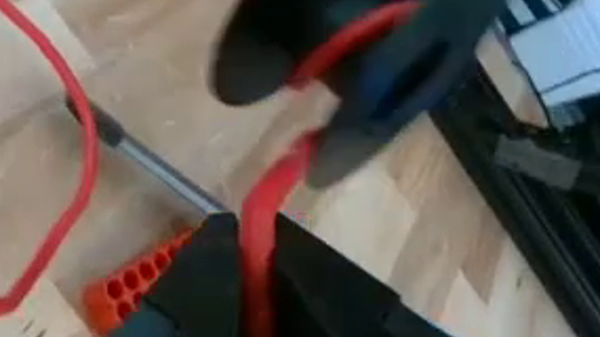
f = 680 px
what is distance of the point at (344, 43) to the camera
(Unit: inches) 6.3 in
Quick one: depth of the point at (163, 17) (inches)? 12.6 in
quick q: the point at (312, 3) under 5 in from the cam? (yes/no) no
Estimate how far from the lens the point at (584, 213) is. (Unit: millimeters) 576 mm
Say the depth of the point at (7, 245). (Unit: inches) 8.7 in
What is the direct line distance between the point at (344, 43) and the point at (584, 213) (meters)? 0.467 m
